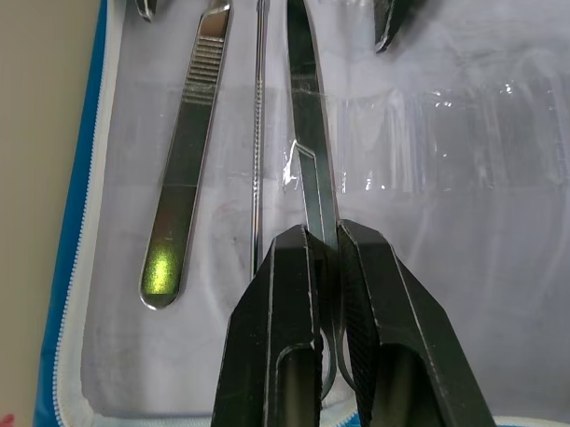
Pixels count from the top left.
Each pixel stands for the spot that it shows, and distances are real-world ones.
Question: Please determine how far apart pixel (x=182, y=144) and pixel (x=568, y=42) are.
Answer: 5.1 in

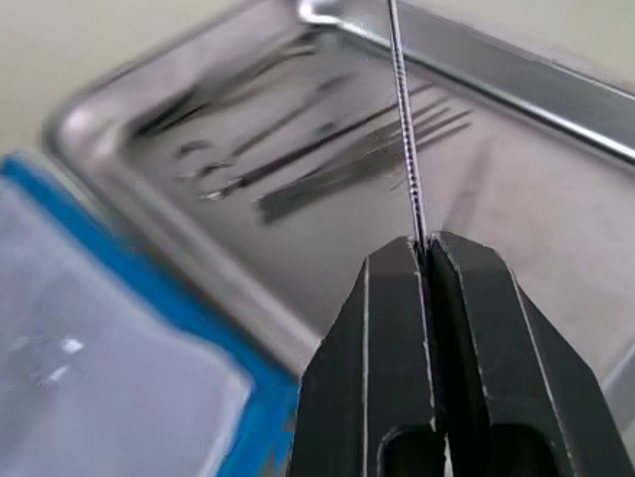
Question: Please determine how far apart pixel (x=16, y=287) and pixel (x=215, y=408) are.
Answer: 4.2 in

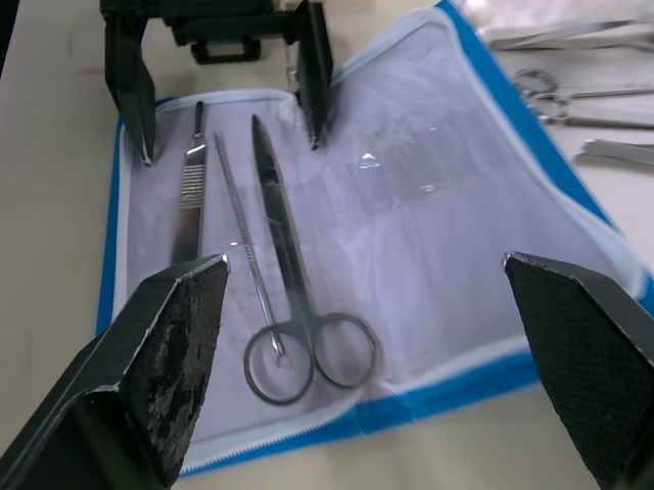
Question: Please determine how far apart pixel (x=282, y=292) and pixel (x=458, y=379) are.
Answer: 2.7 in

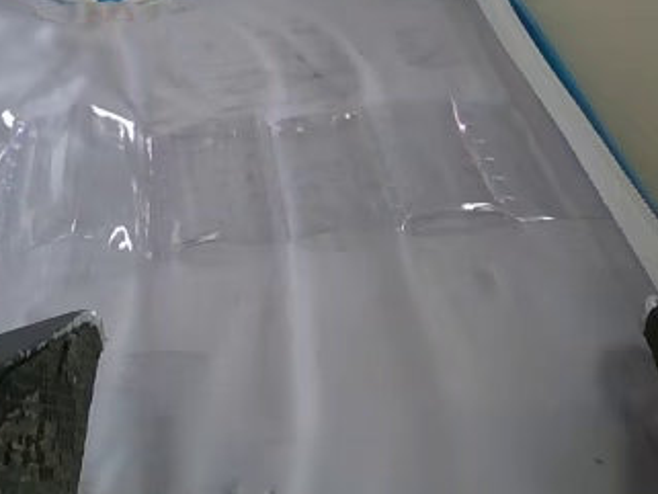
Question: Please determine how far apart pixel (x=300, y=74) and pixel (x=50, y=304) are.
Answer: 2.5 in

